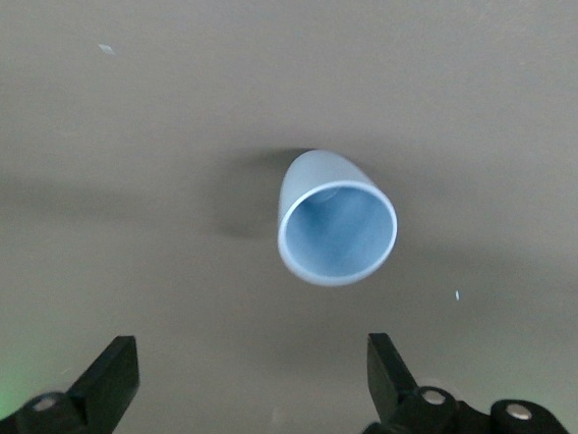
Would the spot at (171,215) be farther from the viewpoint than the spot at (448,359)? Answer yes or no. no
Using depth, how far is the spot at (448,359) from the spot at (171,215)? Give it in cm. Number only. 35.4
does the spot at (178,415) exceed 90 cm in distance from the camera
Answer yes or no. no
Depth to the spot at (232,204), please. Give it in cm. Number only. 35.4
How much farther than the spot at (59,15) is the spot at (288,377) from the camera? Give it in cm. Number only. 18.1
